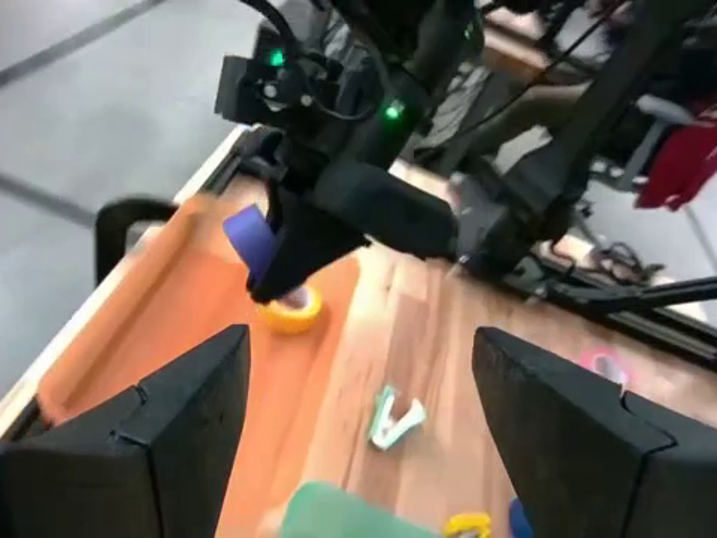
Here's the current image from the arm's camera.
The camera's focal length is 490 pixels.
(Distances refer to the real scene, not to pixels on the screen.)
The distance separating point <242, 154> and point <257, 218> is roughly 37 cm.
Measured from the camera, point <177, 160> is 191 cm away.
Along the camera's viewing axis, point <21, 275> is 133 cm out.
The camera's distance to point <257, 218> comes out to 30 cm.
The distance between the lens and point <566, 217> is 57 cm.
